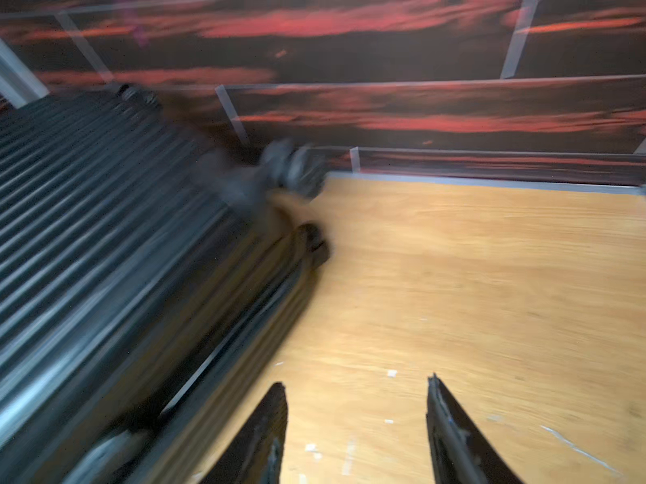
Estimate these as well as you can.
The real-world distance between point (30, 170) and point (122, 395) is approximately 25 centimetres.
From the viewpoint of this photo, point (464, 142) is 44 centimetres away.
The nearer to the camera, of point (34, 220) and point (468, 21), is point (34, 220).
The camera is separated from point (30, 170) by 30 centimetres.
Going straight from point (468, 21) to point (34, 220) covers 50 centimetres.
